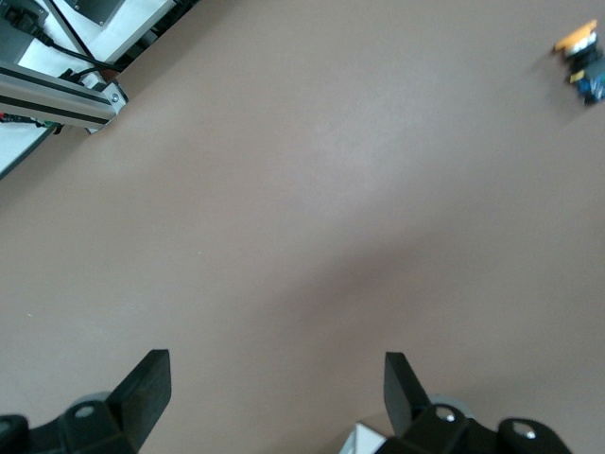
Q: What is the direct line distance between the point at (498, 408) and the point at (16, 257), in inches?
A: 29.9 in
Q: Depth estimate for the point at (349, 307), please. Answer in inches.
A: 19.9 in
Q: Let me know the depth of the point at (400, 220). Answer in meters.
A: 0.478 m
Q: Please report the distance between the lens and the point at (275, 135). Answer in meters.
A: 0.491 m
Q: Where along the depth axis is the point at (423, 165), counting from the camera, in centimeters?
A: 46.4 cm
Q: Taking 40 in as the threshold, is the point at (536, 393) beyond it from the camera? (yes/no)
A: no
